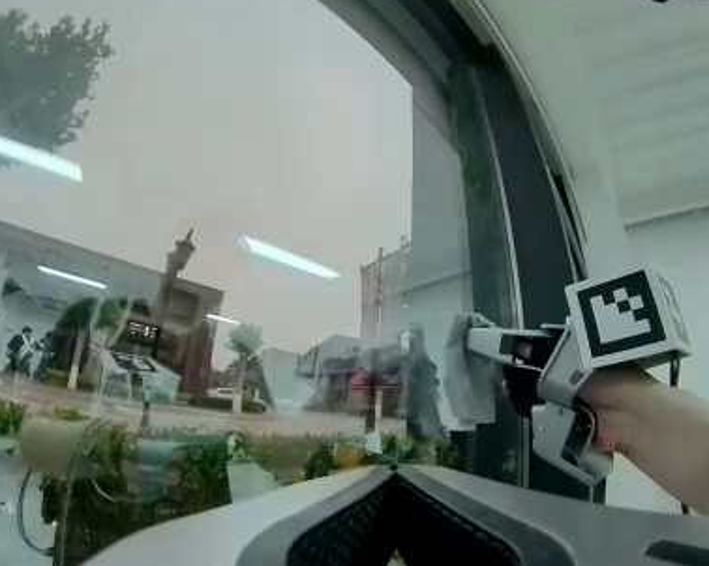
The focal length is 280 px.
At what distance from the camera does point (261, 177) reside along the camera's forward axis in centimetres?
46.8

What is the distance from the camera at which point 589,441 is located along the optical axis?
0.15m

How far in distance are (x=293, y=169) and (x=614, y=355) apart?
1.745 feet

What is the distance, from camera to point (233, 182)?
0.43 meters

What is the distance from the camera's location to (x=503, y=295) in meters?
0.57

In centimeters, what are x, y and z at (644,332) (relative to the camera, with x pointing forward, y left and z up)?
(12.7, -18.5, -2.4)

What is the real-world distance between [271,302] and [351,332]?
149 millimetres

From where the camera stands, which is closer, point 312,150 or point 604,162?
point 312,150

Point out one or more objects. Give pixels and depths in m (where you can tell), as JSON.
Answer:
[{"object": "pale grey cloth", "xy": [456, 387], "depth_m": 0.273}, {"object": "large window glass", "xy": [196, 139]}]

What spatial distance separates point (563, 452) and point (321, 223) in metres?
0.48

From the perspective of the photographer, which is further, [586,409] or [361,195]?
[361,195]

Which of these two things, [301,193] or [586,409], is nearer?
[586,409]

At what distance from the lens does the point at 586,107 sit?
1.09 meters

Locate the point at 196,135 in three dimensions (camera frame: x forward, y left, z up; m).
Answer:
(0.408, 0.248, 0.236)

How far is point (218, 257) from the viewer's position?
0.39m

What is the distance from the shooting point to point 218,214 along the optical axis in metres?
0.41

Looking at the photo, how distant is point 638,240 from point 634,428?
2757mm

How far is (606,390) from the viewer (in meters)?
0.14
